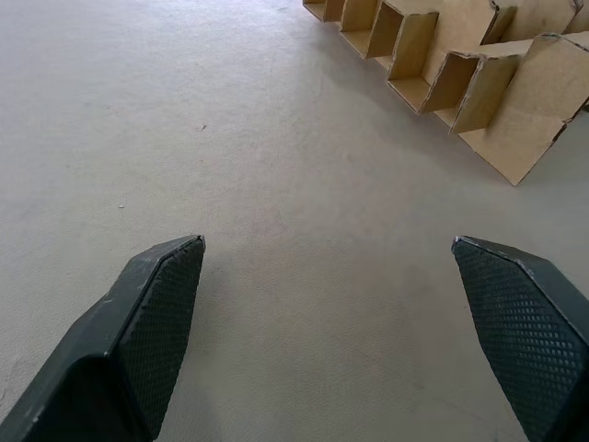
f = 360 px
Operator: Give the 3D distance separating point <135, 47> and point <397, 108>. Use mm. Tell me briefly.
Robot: roughly 137 millimeters
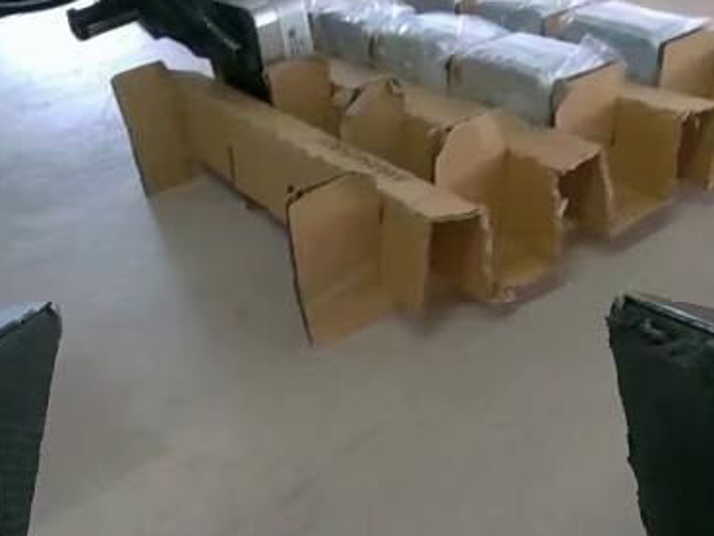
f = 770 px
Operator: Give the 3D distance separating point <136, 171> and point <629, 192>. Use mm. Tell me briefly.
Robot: roughly 207 millimeters
